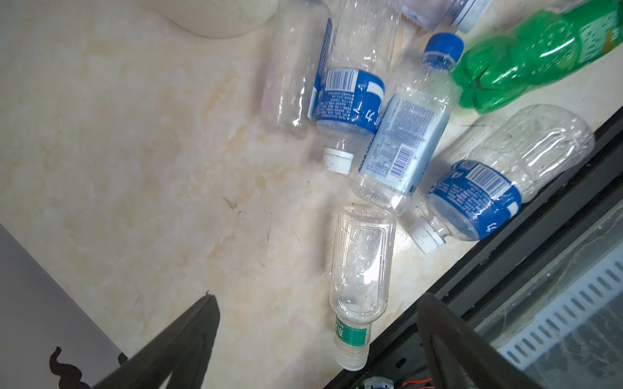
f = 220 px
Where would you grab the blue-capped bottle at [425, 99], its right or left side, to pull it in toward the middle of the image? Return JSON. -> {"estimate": "left"}
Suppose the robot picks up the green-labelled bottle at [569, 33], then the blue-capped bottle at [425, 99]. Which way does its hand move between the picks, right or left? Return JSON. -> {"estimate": "left"}
